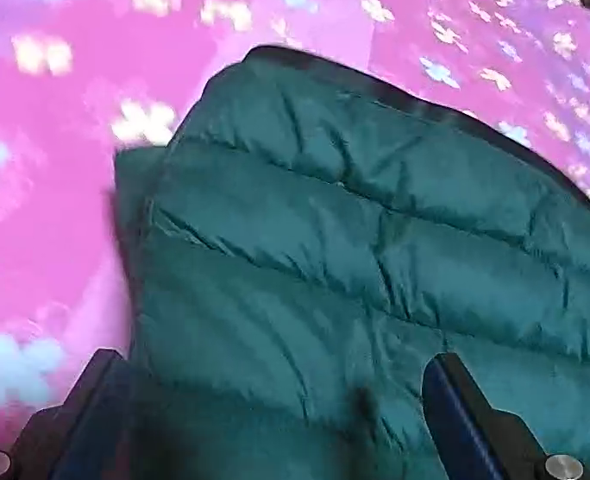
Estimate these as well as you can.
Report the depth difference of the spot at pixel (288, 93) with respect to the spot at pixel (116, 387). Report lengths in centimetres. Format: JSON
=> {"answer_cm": 8.5}
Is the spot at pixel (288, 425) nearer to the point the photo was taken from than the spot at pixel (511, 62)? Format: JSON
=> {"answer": true}
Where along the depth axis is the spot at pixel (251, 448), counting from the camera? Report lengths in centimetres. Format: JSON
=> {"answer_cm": 13.2}
